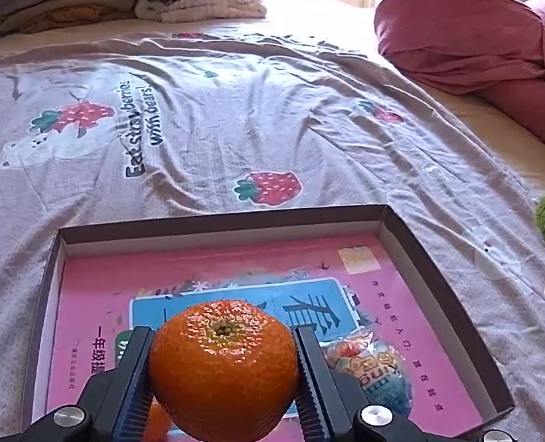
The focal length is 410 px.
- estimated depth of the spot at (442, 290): 30.6 centimeters.
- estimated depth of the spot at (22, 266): 29.5 centimeters.
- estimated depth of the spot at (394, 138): 54.4 centimeters.
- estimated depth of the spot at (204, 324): 9.9 centimeters.
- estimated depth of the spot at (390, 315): 30.9 centimeters.
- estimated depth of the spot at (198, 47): 75.2 centimeters.
